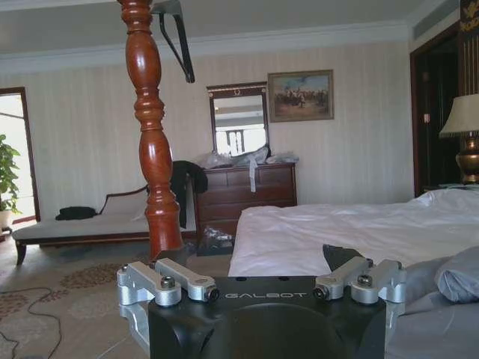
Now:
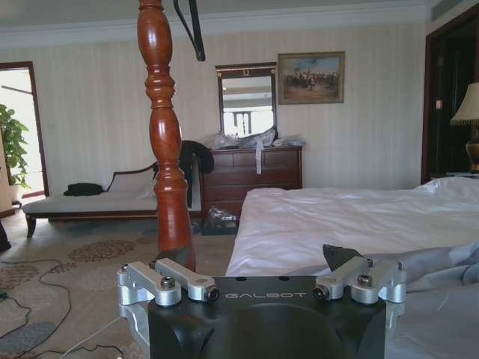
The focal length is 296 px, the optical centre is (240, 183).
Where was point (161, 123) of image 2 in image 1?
[151, 145]
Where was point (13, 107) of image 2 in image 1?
[5, 132]
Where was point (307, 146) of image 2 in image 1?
[301, 162]
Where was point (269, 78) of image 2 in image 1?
[260, 97]
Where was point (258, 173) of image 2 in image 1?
[252, 191]
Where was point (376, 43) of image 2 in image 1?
[363, 60]
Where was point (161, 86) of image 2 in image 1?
[150, 108]
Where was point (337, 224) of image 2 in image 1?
[334, 241]
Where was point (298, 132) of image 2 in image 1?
[290, 149]
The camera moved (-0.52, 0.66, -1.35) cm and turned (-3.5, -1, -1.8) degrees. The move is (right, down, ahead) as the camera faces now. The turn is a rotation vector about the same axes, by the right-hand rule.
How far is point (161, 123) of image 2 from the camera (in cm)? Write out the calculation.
In image 1: (151, 145)
Lens distortion: small
With the camera's turn undone = (151, 145) rotated by (3.5, 1, 1.8) degrees = (157, 124)
Parallax in x = 157 − 161 = -4 px, too small to triangulate
Depth by eye ≈ 72.7 cm
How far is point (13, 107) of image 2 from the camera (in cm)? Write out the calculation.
In image 1: (5, 132)
Lens distortion: small
With the camera's turn undone = (5, 132) rotated by (3.5, 1, 1.8) degrees = (12, 107)
Parallax in x = 12 − 13 = -1 px, too small to triangulate
Depth by eye ≈ 466.8 cm
